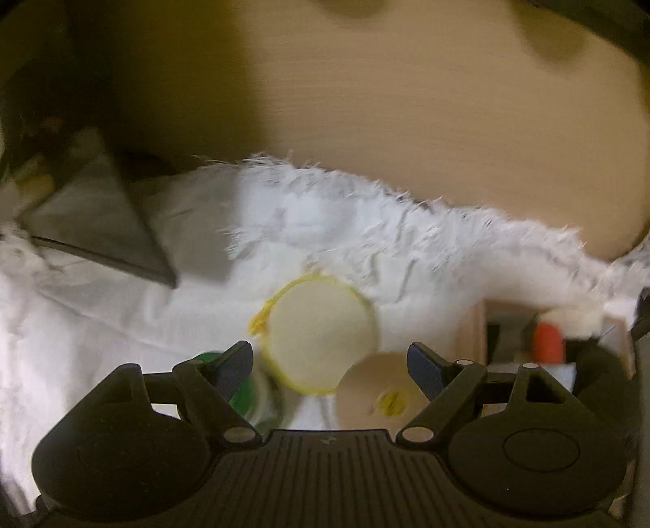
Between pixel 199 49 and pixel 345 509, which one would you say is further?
pixel 199 49

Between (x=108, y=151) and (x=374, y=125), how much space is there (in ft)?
0.670

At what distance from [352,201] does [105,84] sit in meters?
0.305

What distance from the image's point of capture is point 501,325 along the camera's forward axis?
0.853ft

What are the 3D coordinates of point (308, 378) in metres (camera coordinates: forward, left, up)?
(0.244, 0.019, -0.084)

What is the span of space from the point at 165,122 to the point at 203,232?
12.7cm

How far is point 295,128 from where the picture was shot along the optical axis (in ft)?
0.797

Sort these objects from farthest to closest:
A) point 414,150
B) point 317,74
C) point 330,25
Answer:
point 414,150
point 317,74
point 330,25

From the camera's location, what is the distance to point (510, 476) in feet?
0.129

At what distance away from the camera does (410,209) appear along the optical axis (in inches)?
10.21

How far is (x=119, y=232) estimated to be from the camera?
20.9 centimetres

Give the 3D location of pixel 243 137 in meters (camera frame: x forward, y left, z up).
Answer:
(0.254, 0.082, 0.132)

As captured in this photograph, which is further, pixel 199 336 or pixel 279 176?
pixel 199 336

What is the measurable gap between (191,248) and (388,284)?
0.690ft

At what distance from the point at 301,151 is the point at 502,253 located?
218 mm

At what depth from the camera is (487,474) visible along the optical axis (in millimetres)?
41

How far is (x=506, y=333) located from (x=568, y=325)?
2.64 inches

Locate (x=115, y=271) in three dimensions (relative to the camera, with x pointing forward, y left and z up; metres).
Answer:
(0.340, 0.296, 0.009)

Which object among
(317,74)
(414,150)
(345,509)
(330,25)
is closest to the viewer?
(345,509)

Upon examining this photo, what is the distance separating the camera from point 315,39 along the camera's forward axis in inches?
6.90

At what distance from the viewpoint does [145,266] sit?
239 millimetres

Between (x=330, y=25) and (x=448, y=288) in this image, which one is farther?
(x=448, y=288)

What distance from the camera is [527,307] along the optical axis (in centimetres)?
23.5
